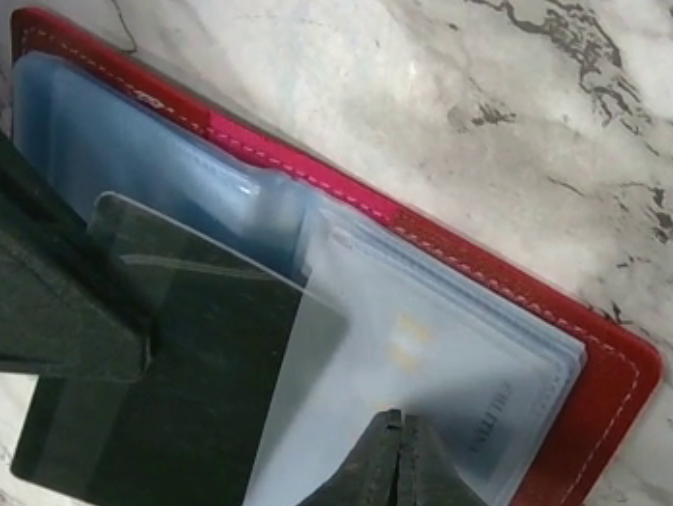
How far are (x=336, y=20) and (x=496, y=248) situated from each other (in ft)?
0.165

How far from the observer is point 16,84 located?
0.178 metres

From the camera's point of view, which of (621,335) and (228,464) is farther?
(228,464)

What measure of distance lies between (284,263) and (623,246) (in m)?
0.068

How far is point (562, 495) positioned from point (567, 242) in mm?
51

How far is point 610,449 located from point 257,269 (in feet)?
0.254

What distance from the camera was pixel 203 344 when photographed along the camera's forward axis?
0.539 feet

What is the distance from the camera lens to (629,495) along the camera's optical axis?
0.137 meters

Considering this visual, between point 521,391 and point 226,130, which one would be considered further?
point 226,130

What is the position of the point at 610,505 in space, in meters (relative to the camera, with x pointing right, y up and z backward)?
(0.054, -0.050, -0.140)

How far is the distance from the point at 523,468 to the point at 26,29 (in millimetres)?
148

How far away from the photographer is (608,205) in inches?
4.87

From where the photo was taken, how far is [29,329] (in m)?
0.154

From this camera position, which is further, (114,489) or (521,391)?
(114,489)

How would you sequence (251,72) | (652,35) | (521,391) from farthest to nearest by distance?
(251,72) → (521,391) → (652,35)

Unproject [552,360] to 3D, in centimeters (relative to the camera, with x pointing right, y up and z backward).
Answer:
(3.9, -1.9, -13.3)

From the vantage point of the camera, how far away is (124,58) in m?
0.173

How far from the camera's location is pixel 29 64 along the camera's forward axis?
6.88 inches

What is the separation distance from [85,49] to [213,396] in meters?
0.081

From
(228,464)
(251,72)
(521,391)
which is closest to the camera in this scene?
(521,391)

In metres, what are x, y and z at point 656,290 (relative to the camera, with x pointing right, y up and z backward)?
(0.054, -0.006, -0.123)

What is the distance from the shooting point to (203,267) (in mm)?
157

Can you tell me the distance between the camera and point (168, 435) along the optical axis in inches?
6.95
